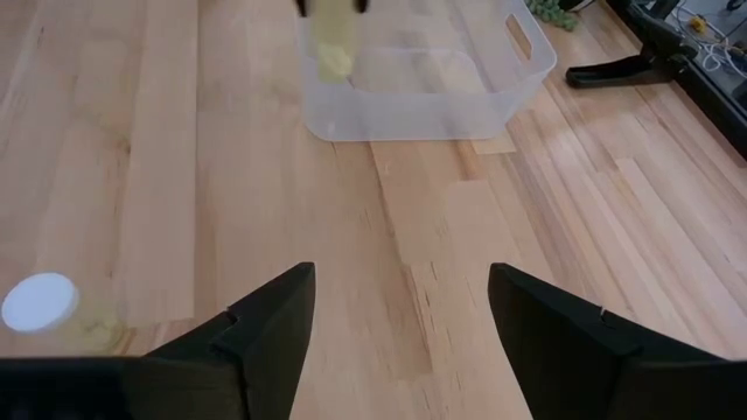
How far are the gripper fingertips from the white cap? 16.9 cm.
